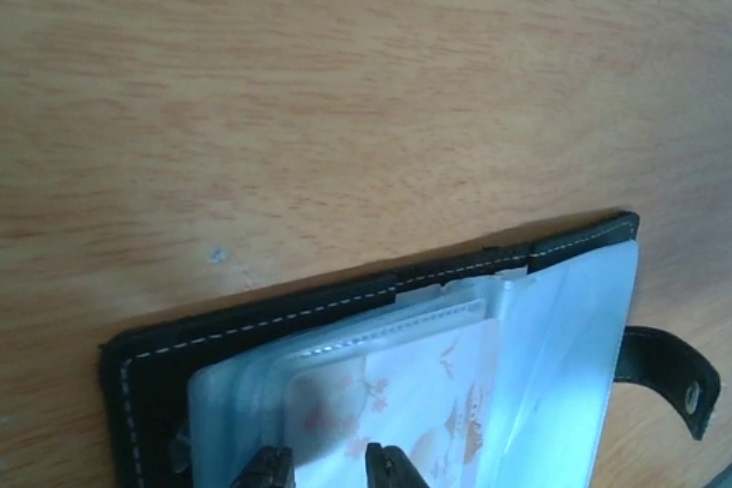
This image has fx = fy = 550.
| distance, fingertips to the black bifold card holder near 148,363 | 1.4 in. |
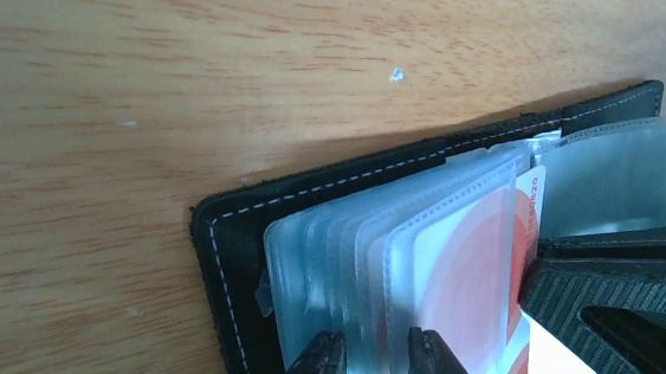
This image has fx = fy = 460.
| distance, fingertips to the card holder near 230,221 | 1.6 in. |
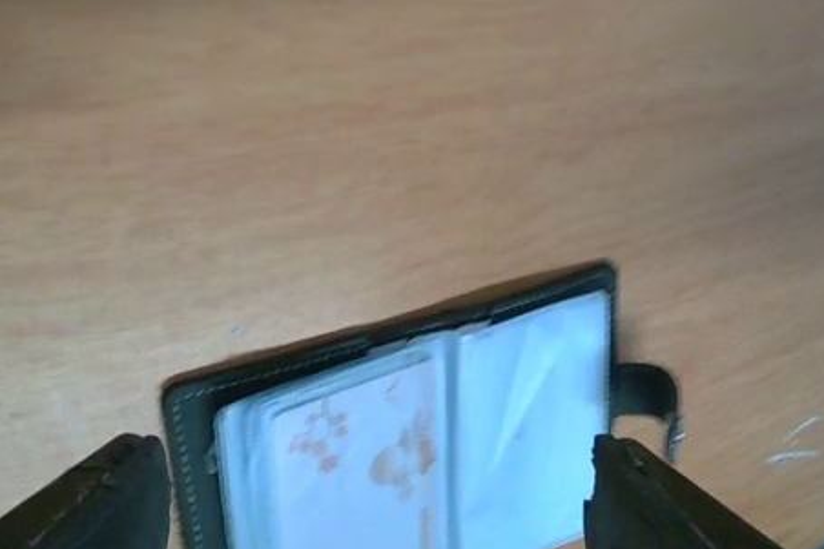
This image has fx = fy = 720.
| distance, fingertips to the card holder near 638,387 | 7.4 in. |
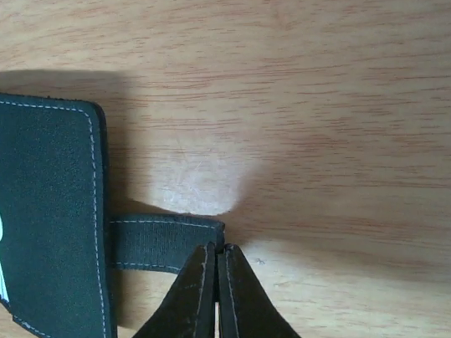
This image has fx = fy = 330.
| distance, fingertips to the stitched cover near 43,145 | 2.7 in. |
